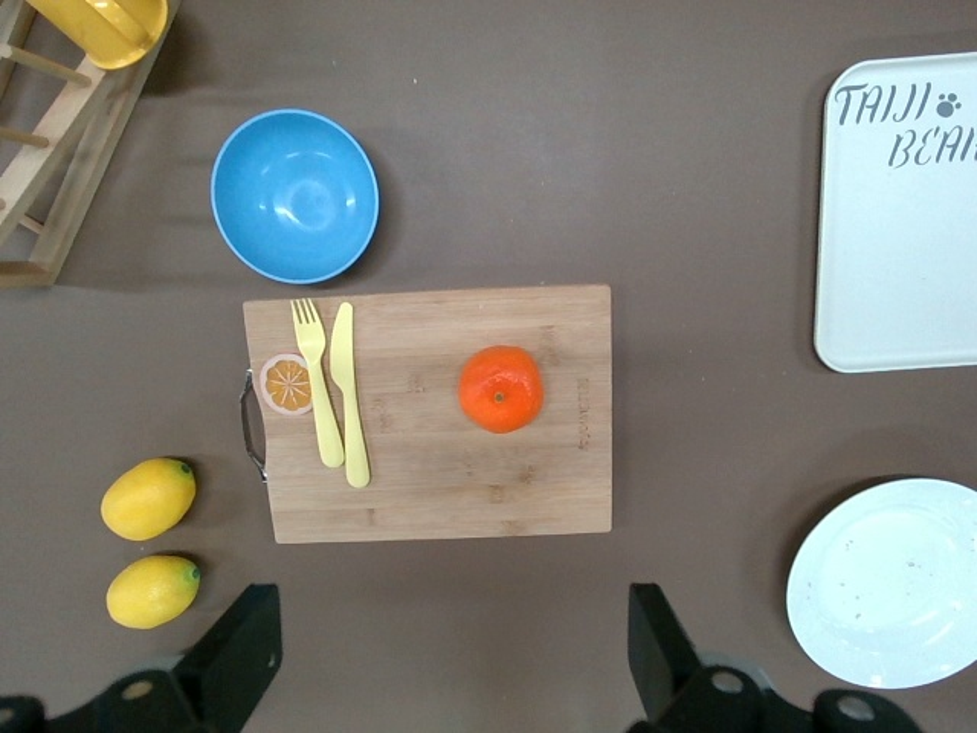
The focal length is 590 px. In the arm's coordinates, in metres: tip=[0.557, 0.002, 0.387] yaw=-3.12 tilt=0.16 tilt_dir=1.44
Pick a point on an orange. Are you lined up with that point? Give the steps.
Orange: at (499, 388)
Where the gripper would land: (491, 340)
Error right in the picture ≈ 0.008 m
Error up in the picture ≈ -0.028 m
Picture right, in the arm's axes = (cos(yaw), sin(yaw)) = (cos(-3.12), sin(-3.12)) = (-1.000, -0.022)
Picture up, in the arm's axes = (-sin(yaw), cos(yaw)) = (0.022, -1.000)
Move = error right * picture right + error up * picture up = 0.008 * (-1.000, -0.022) + (-0.028) * (0.022, -1.000) = (-0.009, 0.028) m
New position = tip + move = (0.557, 0.002) + (-0.009, 0.028) = (0.548, 0.030) m
Distance to move = sqrt((-0.009)^2 + 0.028^2) = 0.029 m
Lined up (within 0.02 m)? 0.029 >= 0.02, so no
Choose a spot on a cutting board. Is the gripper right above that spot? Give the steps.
Cutting board: at (449, 480)
Where the gripper would land: (491, 340)
Error right in the picture ≈ -0.043 m
Error up in the picture ≈ -0.133 m
Picture right, in the arm's axes = (cos(yaw), sin(yaw)) = (cos(-3.12), sin(-3.12)) = (-1.000, -0.022)
Picture up, in the arm's axes = (-sin(yaw), cos(yaw)) = (0.022, -1.000)
Move = error right * picture right + error up * picture up = -0.043 * (-1.000, -0.022) + (-0.133) * (0.022, -1.000) = (0.040, 0.134) m
New position = tip + move = (0.557, 0.002) + (0.040, 0.134) = (0.597, 0.136) m
Distance to move = sqrt(0.040^2 + 0.134^2) = 0.140 m
Lined up (within 0.02 m)? 0.140 >= 0.02, so no
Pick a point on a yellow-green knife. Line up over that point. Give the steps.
Yellow-green knife: at (341, 344)
Where the gripper would land: (491, 340)
Error right in the picture ≈ -0.135 m
Error up in the picture ≈ 0.000 m
Picture right, in the arm's axes = (cos(yaw), sin(yaw)) = (cos(-3.12), sin(-3.12)) = (-1.000, -0.022)
Picture up, in the arm's axes = (-sin(yaw), cos(yaw)) = (0.022, -1.000)
Move = error right * picture right + error up * picture up = -0.135 * (-1.000, -0.022) + 0.000 * (0.022, -1.000) = (0.135, 0.003) m
New position = tip + move = (0.557, 0.002) + (0.135, 0.003) = (0.692, 0.005) m
Distance to move = sqrt(0.135^2 + 0.003^2) = 0.135 m
Lined up before moving (within 0.02 m)? 0.135 >= 0.02, so no
